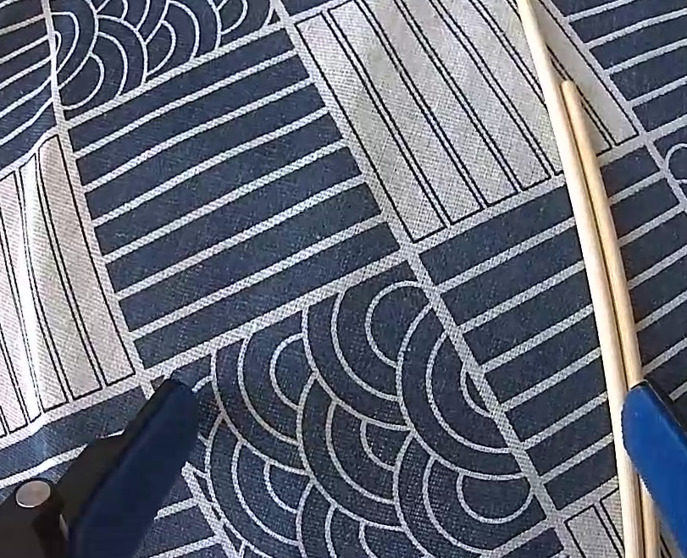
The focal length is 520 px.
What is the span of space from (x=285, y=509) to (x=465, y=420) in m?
0.048

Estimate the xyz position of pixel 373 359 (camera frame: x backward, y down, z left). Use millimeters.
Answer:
(-120, 19, -7)

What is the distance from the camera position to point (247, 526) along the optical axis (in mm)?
116

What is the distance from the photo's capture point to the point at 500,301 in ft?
0.392

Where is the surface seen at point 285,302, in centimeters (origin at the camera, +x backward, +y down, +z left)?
(-12.3, 0.6, 1.4)

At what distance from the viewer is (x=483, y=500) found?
4.43 inches

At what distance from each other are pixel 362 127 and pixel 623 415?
0.095 m

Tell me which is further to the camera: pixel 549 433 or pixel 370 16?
pixel 370 16

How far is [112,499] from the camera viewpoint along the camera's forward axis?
7.8cm

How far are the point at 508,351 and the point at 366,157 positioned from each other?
0.193 feet

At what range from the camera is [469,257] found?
122 mm

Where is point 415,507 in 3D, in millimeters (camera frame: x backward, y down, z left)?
(-114, 54, -16)

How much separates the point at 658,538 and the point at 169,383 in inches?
4.97

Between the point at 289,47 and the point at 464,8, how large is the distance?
0.170 feet

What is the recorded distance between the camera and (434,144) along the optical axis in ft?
0.416

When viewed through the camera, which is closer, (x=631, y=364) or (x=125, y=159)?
(x=631, y=364)

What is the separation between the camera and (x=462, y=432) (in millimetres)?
116

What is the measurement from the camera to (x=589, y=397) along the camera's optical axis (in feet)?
0.374

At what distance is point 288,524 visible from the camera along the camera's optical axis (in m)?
0.115

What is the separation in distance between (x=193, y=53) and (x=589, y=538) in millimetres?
169
